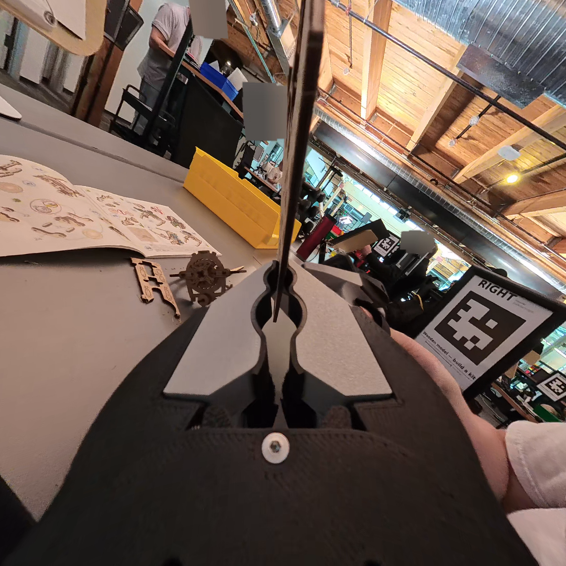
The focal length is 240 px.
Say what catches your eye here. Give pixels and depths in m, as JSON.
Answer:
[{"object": "grey table", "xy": [61, 352], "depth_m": 0.142}, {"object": "thin laser-cut wooden part sheet", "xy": [298, 153], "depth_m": 0.067}, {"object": "part-built wooden gear model", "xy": [203, 277], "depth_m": 0.245}, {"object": "open instruction booklet", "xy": [92, 217], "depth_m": 0.238}, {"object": "yellow bin", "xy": [235, 202], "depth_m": 0.573}]

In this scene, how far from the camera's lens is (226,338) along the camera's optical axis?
8.1 centimetres

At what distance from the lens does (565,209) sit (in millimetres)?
3489

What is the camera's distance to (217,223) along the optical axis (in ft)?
1.813

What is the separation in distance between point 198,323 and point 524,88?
3.096 meters

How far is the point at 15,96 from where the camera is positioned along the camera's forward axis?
0.408m

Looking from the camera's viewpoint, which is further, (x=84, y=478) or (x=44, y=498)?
(x=44, y=498)

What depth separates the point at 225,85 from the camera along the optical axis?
2.046 metres

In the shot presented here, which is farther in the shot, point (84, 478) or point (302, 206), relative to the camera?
point (302, 206)

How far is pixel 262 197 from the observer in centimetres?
76.1

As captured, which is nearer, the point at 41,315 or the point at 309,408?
the point at 41,315

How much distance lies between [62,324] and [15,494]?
0.097 m

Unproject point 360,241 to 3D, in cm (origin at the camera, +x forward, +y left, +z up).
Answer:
(149.3, -48.5, 26.0)

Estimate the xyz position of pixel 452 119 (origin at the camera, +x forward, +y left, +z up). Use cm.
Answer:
(406.6, -289.5, 280.4)

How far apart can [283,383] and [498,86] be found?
122.42 inches

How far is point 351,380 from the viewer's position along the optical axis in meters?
0.068

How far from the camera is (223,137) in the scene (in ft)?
3.909

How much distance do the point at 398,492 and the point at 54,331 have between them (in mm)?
195
